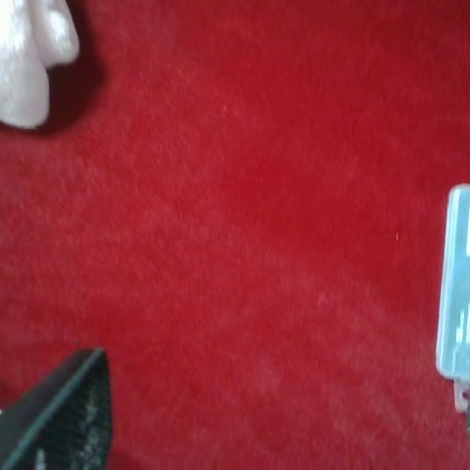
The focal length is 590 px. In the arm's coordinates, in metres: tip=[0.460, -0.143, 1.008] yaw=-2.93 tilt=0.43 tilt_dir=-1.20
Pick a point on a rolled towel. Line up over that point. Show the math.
Rolled towel: pixel (9, 54)
Spot straight below the gripper: (301, 298)
Offset right in the image ≈ -0.173 m
Offset up in the image ≈ 0.150 m
Image right, in the arm's axes = (cos(yaw), sin(yaw)) = (cos(-2.93), sin(-2.93)) = (-0.978, -0.210)
Image up, in the arm's axes = (-sin(yaw), cos(yaw)) = (0.210, -0.978)
Move = offset right × image right + offset up × image up = -0.173 × (-0.978, -0.210) + 0.150 × (0.210, -0.978) = (0.201, -0.110) m
New position = tip + move = (0.460, -0.143) + (0.201, -0.110) = (0.661, -0.253) m
Distance to move = √(0.201² + (-0.110)²) = 0.229 m
Lined up to begin with (within 0.02 m)? 0.229 ≥ 0.02, so no
